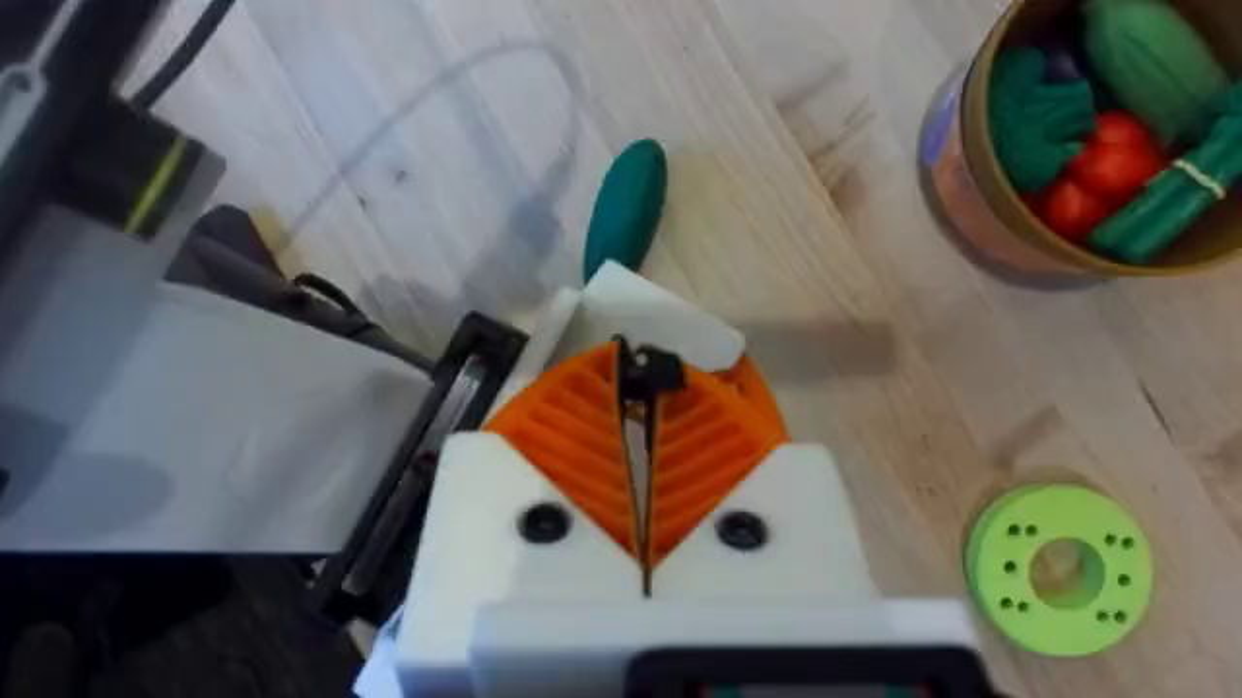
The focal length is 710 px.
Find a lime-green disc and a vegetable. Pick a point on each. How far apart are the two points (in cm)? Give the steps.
Lime-green disc: at (1060, 569), depth ≈ 38.2 cm
Vegetable: at (625, 200), depth ≈ 36.8 cm
Gap in the image plane ≈ 30.5 cm
Depth gap = 38.2 - 36.8 = 1.4 cm
Total distance = sqrt(gap in the image plane^2 + depth gap^2) = sqrt(30.5^2 + 1.4^2) = 30.5 cm
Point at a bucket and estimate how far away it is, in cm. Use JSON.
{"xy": [1004, 190], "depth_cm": 29.1}
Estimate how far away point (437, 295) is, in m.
0.40
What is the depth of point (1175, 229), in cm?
30.1
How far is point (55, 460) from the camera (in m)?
0.13
